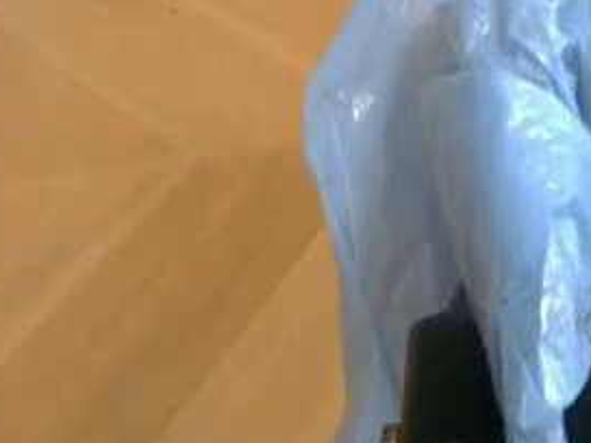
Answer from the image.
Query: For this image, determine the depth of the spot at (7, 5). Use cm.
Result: approx. 84.6 cm
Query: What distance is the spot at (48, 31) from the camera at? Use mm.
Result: approx. 815 mm
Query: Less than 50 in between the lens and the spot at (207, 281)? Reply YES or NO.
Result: YES
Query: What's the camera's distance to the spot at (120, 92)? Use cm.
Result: approx. 75.4 cm
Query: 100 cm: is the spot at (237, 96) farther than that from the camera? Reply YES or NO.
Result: NO
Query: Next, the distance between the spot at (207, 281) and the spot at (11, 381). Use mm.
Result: approx. 153 mm
